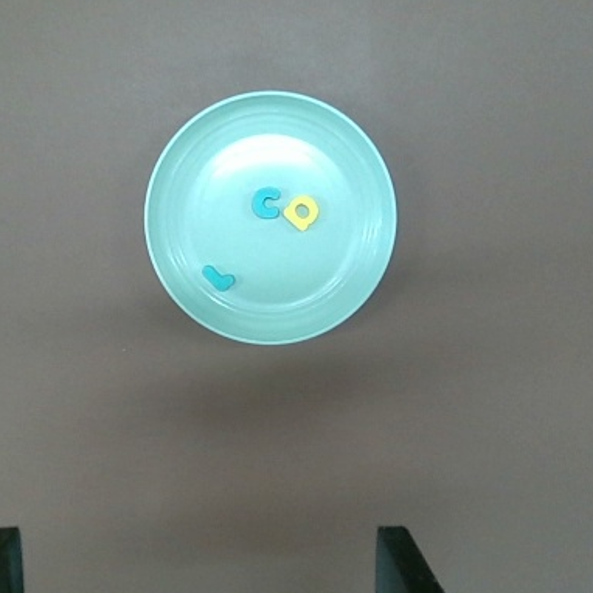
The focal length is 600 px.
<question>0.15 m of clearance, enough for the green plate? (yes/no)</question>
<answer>No.</answer>
